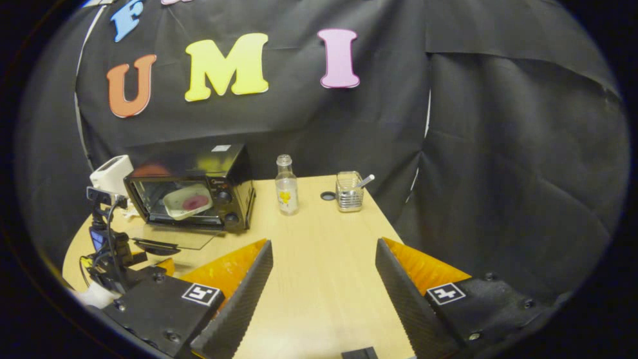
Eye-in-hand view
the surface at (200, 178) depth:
41.6 centimetres
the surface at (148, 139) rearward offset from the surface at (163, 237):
18.5 centimetres
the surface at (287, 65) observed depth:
65.9 centimetres
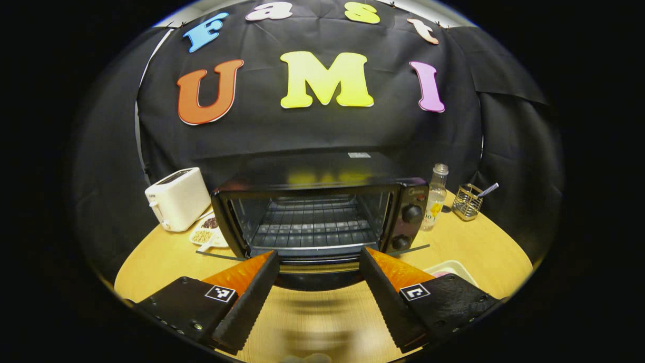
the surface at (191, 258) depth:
25.4 centimetres
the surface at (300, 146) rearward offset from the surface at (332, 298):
32.9 centimetres
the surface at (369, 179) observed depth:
21.7 centimetres
